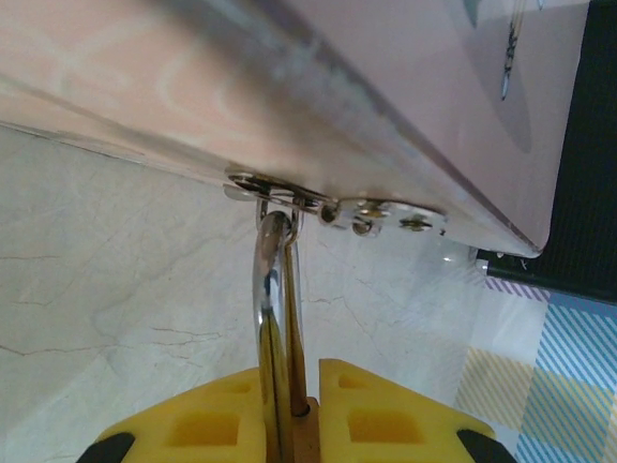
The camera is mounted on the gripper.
3D dist pixel (93, 207) to pixel (44, 354) (millimeters)	38
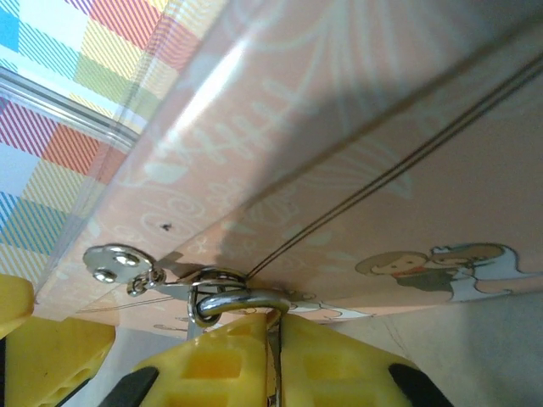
3D dist pixel (422, 156) to pixel (143, 367) (millimeters)	62
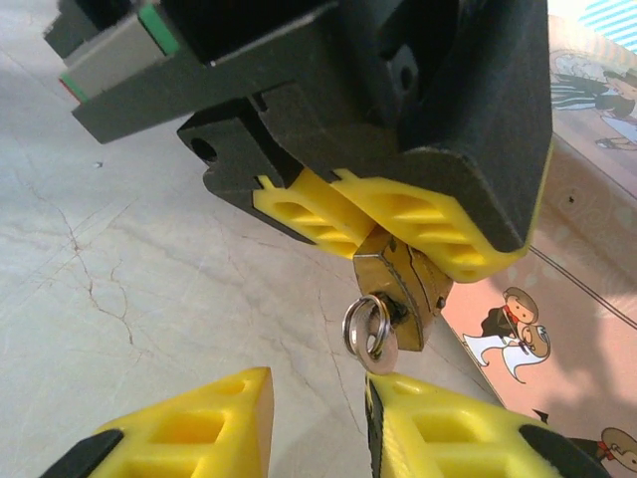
3D dist pixel (396, 289) to pixel (587, 269) (millimeters)	68
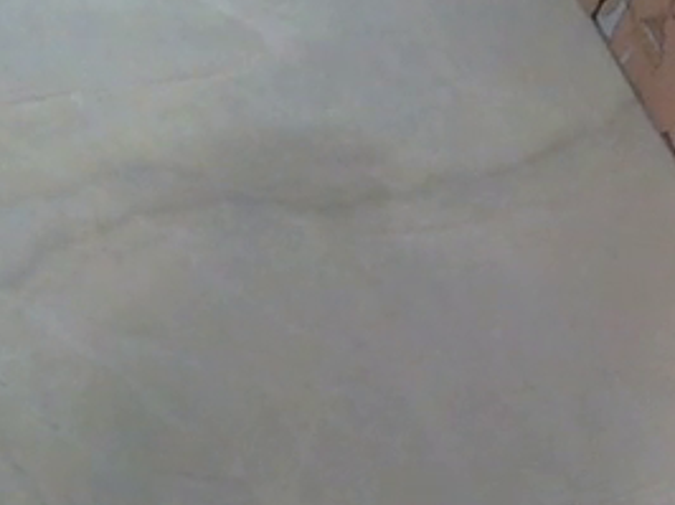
3D dist pixel (115, 186) to pixel (384, 21) (millimeters)	110
